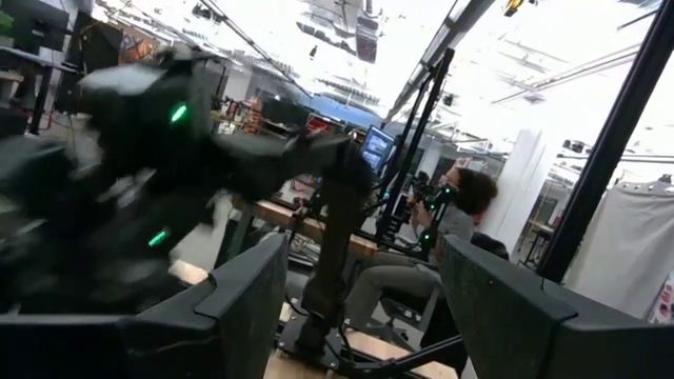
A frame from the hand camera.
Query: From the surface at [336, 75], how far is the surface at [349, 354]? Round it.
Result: 4.95 m.
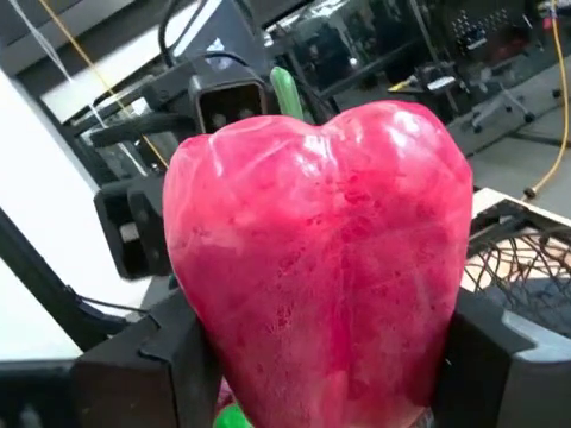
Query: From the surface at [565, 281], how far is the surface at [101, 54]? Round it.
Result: 3.63 m.
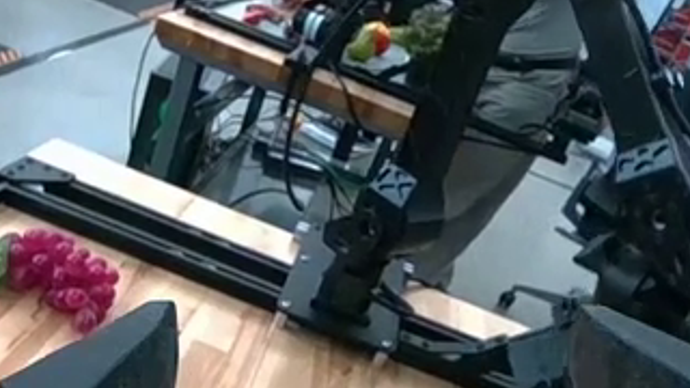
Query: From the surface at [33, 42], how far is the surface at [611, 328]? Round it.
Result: 4.06 m.
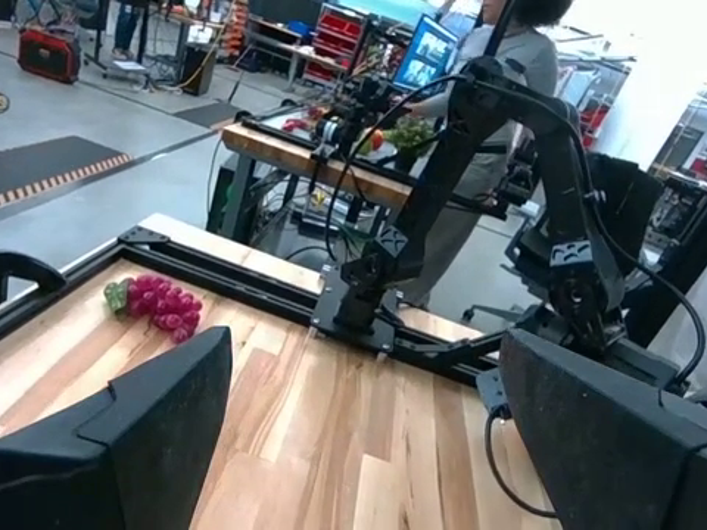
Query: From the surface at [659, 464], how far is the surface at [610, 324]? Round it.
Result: 0.52 m.
